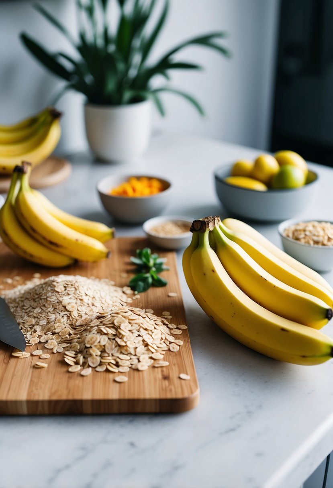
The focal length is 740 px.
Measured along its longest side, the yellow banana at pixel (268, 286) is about 0.2 metres.
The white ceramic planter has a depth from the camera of 1.6 metres.
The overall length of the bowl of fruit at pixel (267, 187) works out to 0.2 metres.
